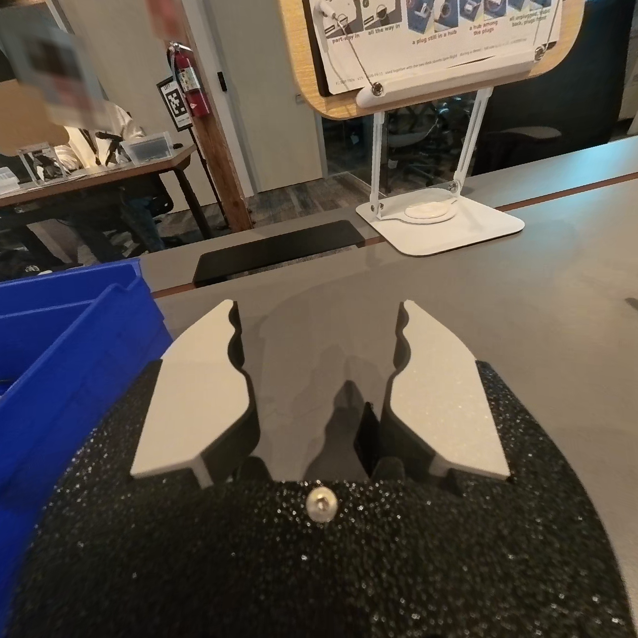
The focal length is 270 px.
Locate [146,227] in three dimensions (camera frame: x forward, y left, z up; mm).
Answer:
(1798, 1157, 615)

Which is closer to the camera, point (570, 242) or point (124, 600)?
point (124, 600)

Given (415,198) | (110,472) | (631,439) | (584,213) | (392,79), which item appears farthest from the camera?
(415,198)

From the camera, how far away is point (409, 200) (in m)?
0.464

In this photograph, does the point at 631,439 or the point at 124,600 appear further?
the point at 631,439

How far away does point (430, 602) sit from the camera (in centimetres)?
3.9

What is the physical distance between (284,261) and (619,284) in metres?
0.353

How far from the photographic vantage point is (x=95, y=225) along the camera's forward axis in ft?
5.578

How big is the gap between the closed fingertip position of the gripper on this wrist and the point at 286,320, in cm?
13.9

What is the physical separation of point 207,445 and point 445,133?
390.8cm

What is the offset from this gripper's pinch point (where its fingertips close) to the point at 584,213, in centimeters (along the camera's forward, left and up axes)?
(20.0, -34.1, 12.6)

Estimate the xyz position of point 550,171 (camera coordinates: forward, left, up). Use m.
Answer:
(0.476, -0.411, 0.262)

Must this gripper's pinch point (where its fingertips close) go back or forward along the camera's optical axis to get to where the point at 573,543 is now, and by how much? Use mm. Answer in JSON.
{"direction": "back", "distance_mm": 96}

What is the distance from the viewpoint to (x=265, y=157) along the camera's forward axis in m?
3.278

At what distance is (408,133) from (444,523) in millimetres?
3150

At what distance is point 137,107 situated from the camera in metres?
2.743

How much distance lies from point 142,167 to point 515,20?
58.27 inches

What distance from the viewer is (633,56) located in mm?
2476

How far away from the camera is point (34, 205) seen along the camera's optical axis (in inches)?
55.65

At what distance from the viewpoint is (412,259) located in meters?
0.329

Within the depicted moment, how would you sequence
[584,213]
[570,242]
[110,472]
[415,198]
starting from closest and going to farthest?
[110,472], [570,242], [584,213], [415,198]

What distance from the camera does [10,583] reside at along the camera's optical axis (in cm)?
10.2

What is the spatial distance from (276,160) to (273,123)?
367 millimetres

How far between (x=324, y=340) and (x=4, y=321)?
0.263 meters

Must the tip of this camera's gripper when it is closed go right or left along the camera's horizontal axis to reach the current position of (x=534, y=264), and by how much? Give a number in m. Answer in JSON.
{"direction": "right", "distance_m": 0.226}

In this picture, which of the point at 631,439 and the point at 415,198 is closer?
the point at 631,439

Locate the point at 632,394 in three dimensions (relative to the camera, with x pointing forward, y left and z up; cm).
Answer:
(16.6, -19.4, -4.7)
